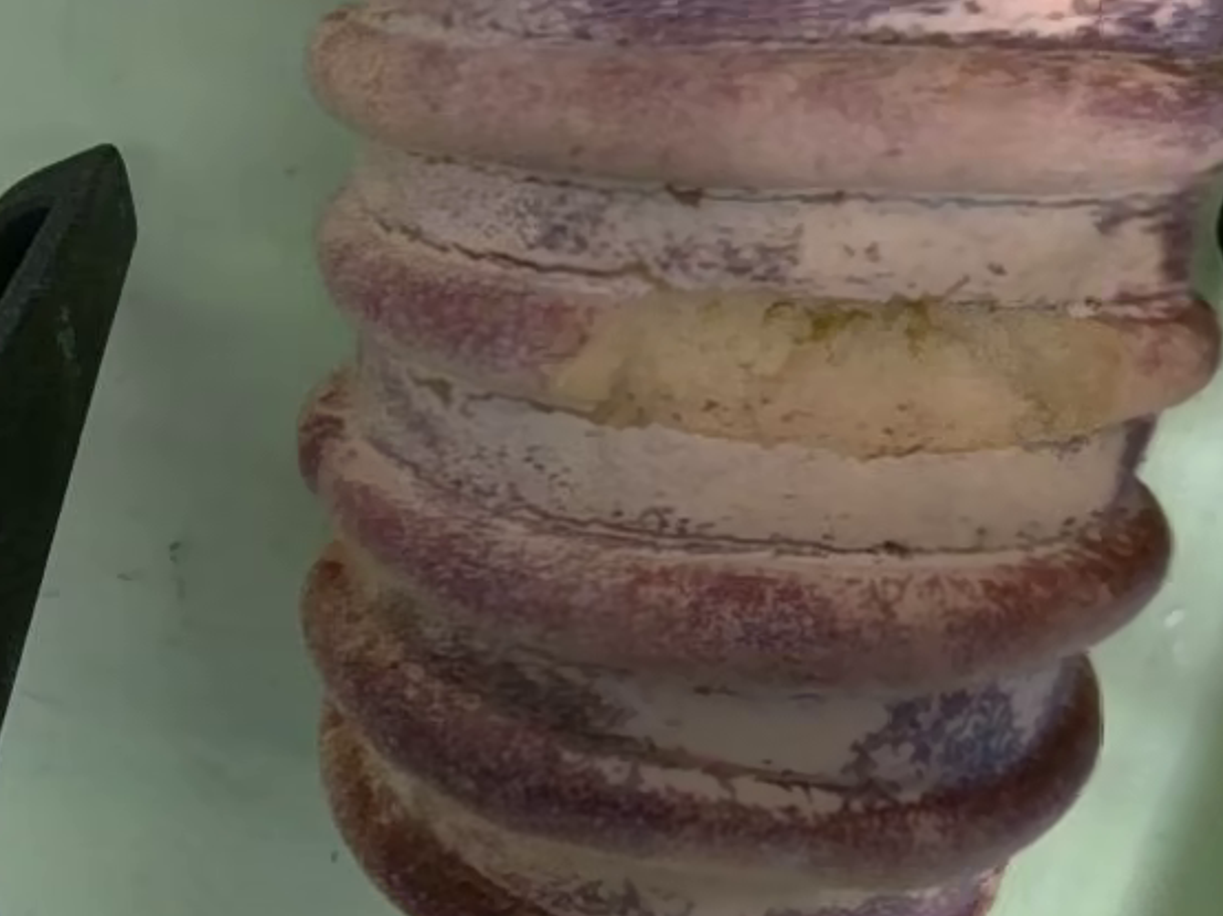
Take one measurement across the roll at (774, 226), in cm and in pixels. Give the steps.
Physical size ≈ 6.2 cm
Edge pixels: (330, 208), (1212, 244)
Apparent size = √((1212 - 330)² + (244 - 208)²) = 883 px
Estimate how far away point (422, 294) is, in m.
0.10
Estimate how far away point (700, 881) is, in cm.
10.2
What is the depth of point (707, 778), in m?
0.10
